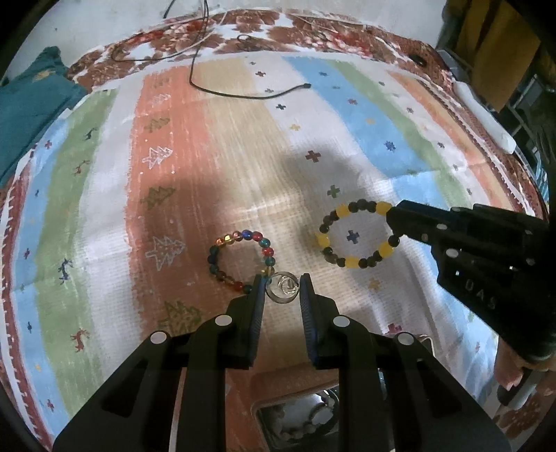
What is the true 3D distance from pixel (135,324) to pixel (433,300) in inches? Round it. 13
Which is at a greater distance from the camera, pixel (332,118) or pixel (263,147)? pixel (332,118)
What is the distance between pixel (446,266) and pixel (332,118), measured point to point in inches? Round it. 12
Compute the norm of the vector from pixel (263,147) to pixel (200,243). Report lengths in inches. Round it. 6
Compute the depth of pixel (135,324) in camera coordinates. Report lengths in inches. Round it. 6
From where this photo was taken, how far away is pixel (268,363) in inches? Round it. 6
camera to pixel (200,243) distance pls
Report lengths in inches. Round it. 8
Which is further off, pixel (446,266) or pixel (433,300)? pixel (433,300)
